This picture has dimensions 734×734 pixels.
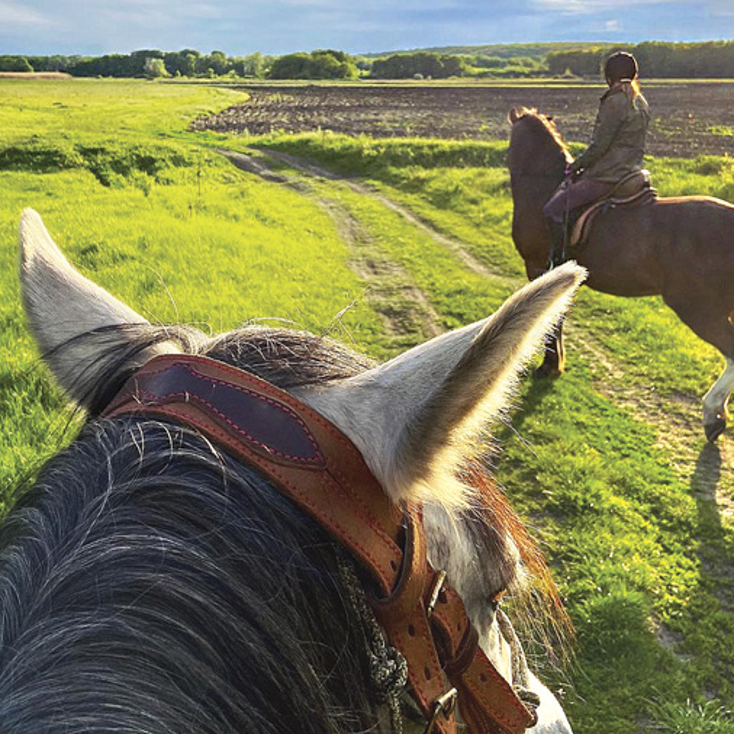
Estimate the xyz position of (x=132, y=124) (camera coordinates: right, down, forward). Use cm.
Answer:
(-1218, -1264, 3299)

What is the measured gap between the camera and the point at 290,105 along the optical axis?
184 feet

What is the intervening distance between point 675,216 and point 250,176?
630 inches

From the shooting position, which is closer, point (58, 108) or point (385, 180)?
point (385, 180)

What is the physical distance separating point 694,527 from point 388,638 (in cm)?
457

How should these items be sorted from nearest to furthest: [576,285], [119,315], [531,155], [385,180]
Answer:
[576,285], [119,315], [531,155], [385,180]

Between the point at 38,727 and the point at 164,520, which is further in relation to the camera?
the point at 164,520

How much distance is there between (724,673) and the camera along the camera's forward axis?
3.82 meters

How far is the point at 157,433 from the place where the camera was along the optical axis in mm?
991

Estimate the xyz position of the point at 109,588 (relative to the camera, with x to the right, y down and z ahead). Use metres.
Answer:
(-0.33, 0.28, 0.85)

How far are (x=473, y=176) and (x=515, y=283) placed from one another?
9.67 meters

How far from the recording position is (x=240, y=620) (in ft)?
2.89

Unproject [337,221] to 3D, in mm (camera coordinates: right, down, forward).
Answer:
(-670, -3236, 14480)

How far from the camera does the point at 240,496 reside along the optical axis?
0.95m

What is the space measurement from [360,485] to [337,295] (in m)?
8.10

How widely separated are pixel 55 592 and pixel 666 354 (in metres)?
7.86

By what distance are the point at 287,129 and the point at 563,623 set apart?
3798cm

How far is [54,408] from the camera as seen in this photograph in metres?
4.50

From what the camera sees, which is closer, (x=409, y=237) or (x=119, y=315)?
(x=119, y=315)

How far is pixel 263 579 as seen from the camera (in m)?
0.92

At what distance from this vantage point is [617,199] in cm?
664

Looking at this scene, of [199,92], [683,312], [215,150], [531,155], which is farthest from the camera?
[199,92]

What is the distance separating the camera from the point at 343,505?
0.95 m
